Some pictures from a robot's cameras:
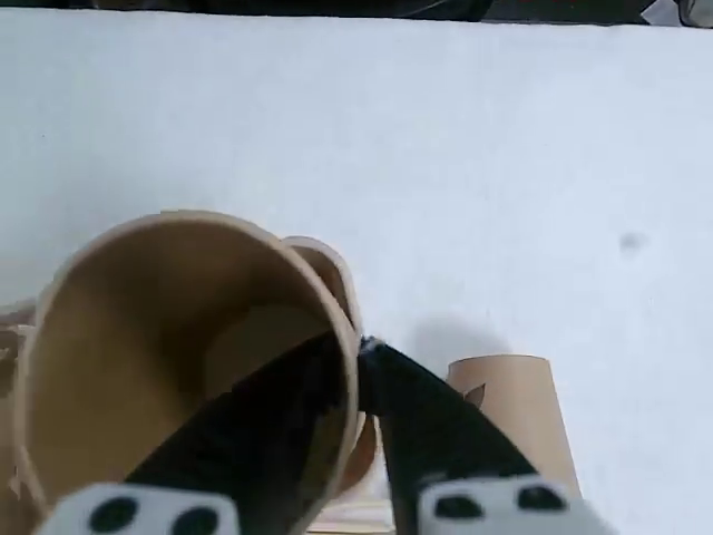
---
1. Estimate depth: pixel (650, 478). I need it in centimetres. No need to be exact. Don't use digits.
Twenty-seven centimetres
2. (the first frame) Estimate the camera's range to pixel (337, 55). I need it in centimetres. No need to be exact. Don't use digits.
Thirty-four centimetres
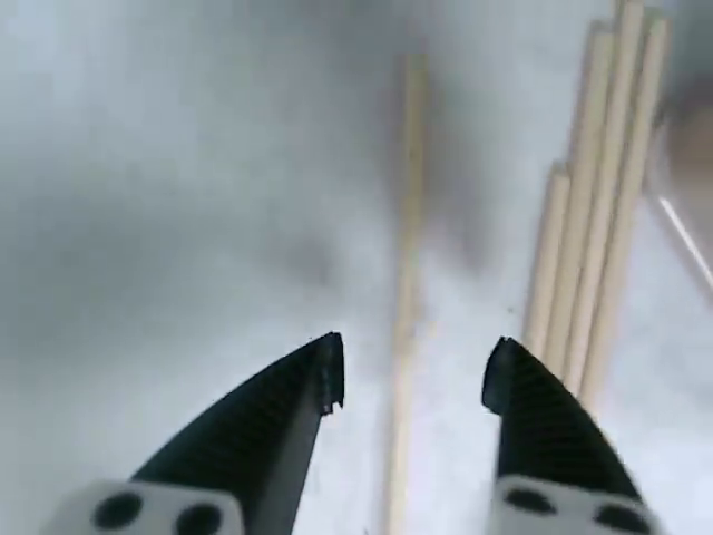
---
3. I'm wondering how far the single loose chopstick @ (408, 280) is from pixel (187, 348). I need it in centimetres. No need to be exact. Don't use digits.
Eight centimetres
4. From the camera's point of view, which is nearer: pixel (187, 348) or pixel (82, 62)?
Pixel (82, 62)
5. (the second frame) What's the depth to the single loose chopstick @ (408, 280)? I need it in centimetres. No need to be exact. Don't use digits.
Seventeen centimetres
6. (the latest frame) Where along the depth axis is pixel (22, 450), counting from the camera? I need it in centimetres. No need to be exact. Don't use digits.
Seventeen centimetres
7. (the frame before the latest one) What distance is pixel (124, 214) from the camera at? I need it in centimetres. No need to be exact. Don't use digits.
Thirty-one centimetres
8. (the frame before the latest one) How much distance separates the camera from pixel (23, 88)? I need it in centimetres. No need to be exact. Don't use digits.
Thirty-four centimetres
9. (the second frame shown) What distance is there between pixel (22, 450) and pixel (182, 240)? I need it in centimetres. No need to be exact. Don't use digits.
Nine centimetres
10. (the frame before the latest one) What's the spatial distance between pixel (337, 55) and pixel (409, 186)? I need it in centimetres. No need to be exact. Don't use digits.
Ten centimetres
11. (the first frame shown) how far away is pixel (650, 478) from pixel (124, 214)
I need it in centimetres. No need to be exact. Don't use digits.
Thirty-four centimetres
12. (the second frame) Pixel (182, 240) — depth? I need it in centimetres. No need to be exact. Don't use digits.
Sixteen centimetres
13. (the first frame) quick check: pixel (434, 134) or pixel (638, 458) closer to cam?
Pixel (638, 458)
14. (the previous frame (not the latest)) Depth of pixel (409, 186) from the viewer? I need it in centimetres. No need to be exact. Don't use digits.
Thirty-one centimetres
